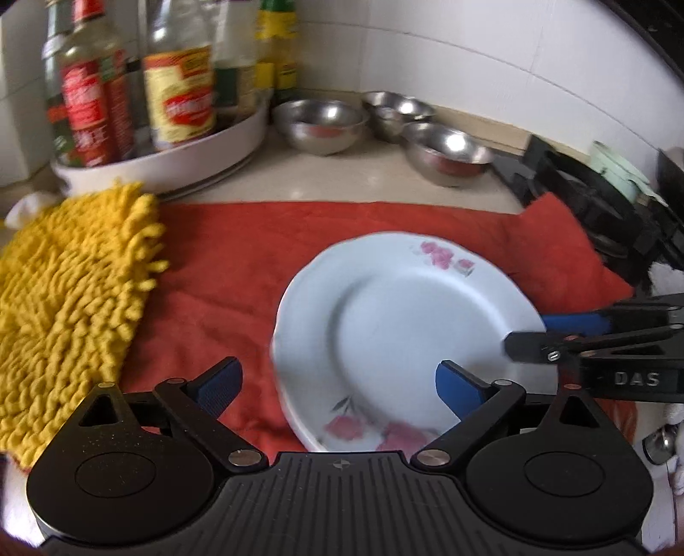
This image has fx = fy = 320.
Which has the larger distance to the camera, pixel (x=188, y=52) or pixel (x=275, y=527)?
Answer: pixel (x=188, y=52)
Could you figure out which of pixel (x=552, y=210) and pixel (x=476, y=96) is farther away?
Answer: pixel (x=476, y=96)
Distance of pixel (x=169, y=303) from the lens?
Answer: 7.9 inches
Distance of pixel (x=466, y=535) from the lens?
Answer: 1.4 inches
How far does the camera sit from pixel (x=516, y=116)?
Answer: 18.6 inches
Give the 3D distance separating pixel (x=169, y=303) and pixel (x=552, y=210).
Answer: 15.3 inches
